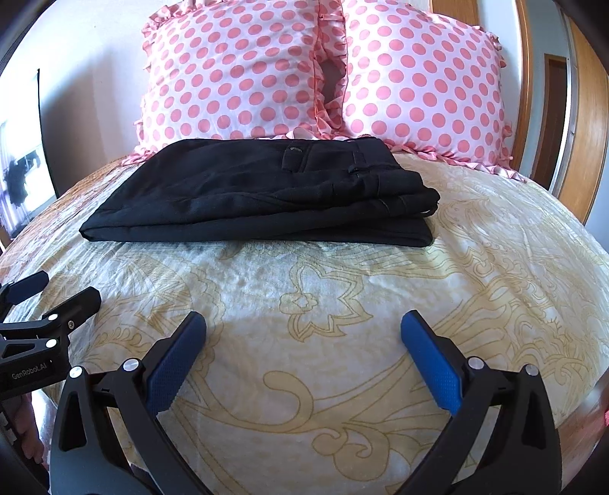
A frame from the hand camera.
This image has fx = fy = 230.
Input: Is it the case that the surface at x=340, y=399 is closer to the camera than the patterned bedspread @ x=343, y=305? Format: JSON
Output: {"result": true}
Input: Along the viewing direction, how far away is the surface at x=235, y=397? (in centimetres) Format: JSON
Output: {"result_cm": 8.5}
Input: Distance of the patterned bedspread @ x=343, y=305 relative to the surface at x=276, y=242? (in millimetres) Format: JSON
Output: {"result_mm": 71}
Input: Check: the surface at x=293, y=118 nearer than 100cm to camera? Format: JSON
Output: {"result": true}
